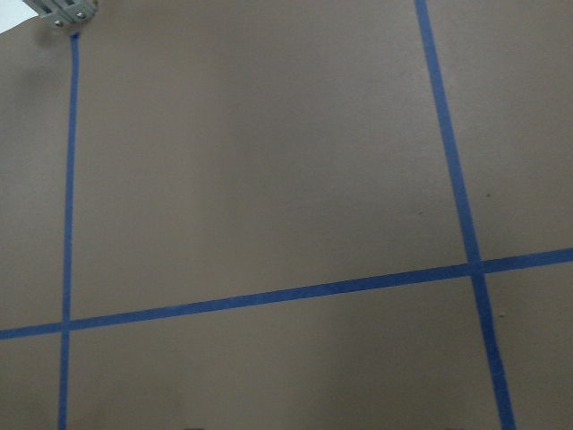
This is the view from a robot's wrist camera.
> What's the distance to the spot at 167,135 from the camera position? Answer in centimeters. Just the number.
44.3
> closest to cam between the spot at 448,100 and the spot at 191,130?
spot at 448,100
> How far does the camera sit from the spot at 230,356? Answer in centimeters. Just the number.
36.9
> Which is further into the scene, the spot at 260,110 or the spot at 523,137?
spot at 260,110
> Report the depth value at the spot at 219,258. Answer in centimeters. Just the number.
39.4
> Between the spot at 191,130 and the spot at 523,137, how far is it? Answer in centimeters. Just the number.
31.3
